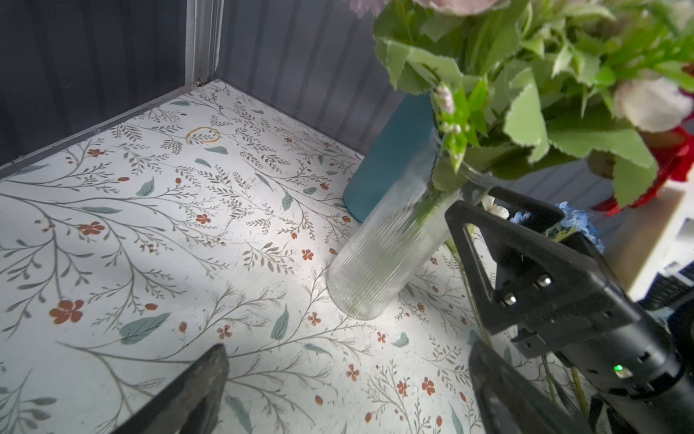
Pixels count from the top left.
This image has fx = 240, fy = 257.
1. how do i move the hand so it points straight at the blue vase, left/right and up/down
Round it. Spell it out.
right three inches / up one inch
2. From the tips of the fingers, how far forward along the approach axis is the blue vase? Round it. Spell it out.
eleven inches
